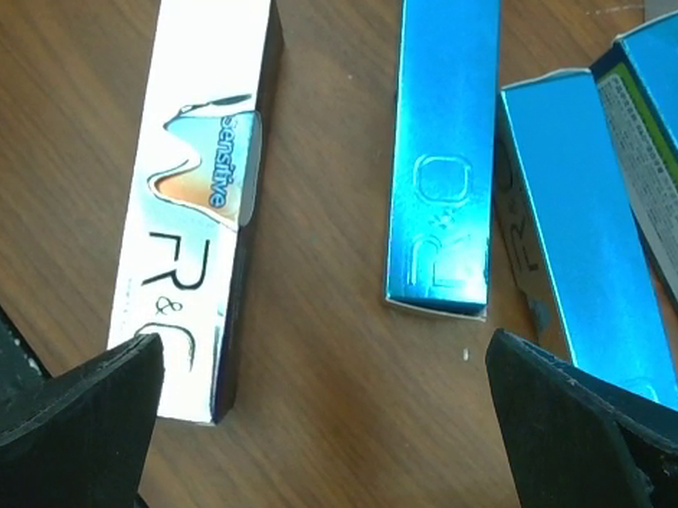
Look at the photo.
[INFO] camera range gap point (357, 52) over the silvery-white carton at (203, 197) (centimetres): 5.0
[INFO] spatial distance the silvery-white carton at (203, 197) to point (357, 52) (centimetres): 11.2
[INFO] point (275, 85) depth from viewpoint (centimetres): 27.8
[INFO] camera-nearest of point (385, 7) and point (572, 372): point (572, 372)
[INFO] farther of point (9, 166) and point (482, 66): point (9, 166)
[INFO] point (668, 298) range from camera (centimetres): 27.4
